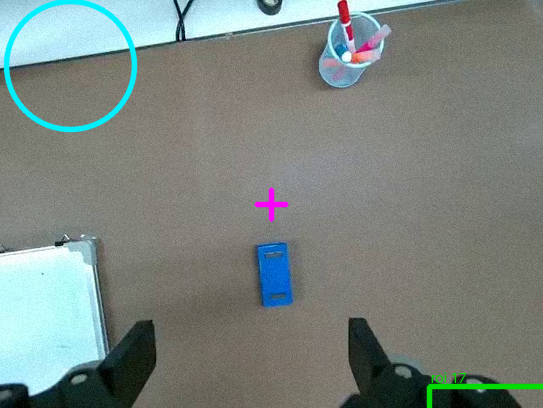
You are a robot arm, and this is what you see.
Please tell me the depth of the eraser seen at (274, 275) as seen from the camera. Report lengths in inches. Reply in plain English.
The eraser seen at (274, 275) is at a depth of 22.5 inches.
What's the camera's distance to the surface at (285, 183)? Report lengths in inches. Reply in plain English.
The range from the camera to the surface at (285, 183) is 23.9 inches.
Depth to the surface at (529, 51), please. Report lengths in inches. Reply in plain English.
The camera's distance to the surface at (529, 51) comes out to 24.4 inches.
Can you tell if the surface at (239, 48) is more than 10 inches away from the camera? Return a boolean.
true
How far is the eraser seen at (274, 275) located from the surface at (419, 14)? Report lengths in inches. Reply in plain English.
The segment joining the eraser seen at (274, 275) and the surface at (419, 14) has a length of 22.0 inches.
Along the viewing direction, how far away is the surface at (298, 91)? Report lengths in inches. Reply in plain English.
Looking through the camera, the surface at (298, 91) is about 24.0 inches away.
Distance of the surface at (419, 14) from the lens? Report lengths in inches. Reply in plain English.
Along the camera's viewing axis, the surface at (419, 14) is 24.3 inches out.
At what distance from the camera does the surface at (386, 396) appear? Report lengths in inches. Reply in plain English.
The depth of the surface at (386, 396) is 3.3 inches.
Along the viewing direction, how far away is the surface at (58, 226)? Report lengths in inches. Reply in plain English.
From the viewpoint of this photo, the surface at (58, 226) is 23.5 inches away.
